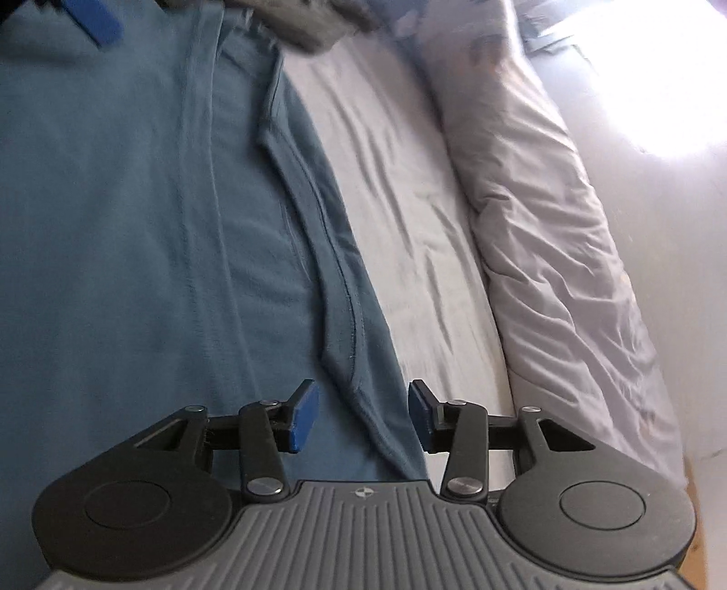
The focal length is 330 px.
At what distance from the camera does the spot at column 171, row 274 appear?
5.3 inches.

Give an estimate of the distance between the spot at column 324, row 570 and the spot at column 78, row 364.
4.5 inches.

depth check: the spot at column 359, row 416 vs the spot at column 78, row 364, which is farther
The spot at column 359, row 416.

